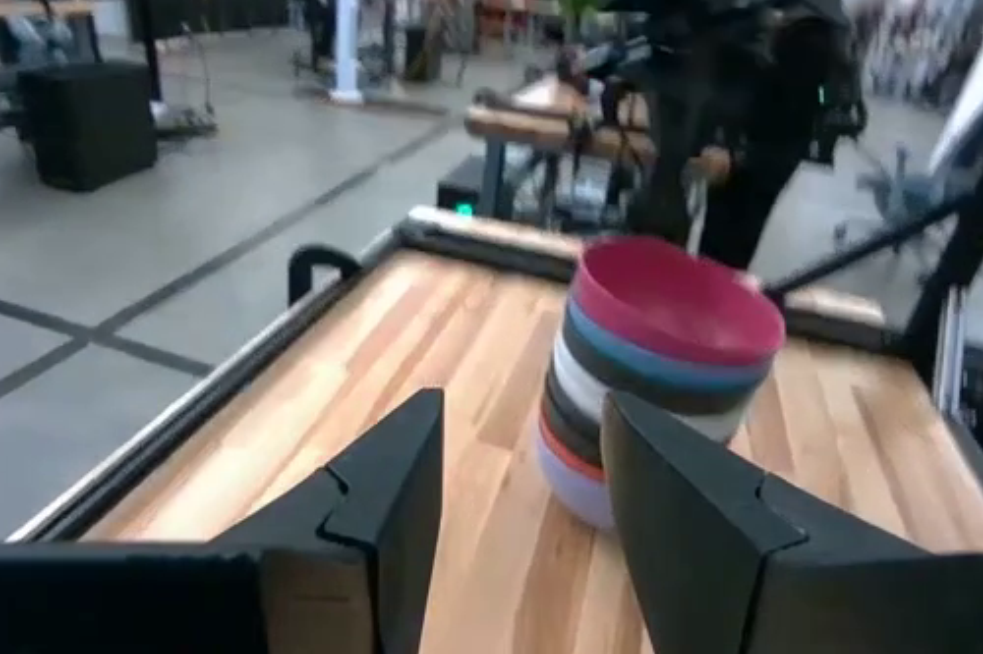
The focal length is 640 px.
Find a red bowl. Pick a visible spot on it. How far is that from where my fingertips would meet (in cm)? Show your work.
Where the fingertips would meet: pixel (535, 423), depth: about 11.0 cm
Red bowl: pixel (671, 299), depth: about 49.2 cm
Ahead = object depth - fingertip depth = 49.2 - 11.0 = 38.2 cm
Right of the fingertips: about 14.0 cm
Down from the fingertips: about -2.9 cm
Distance = sqrt(ahead^2 + right^2 + down^2) = sqrt(38.2^2 + 14.0^2 + (-2.9)^2) = 40.8 cm
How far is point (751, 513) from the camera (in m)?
0.066
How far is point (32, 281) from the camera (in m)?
2.488
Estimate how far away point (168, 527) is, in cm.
48.6
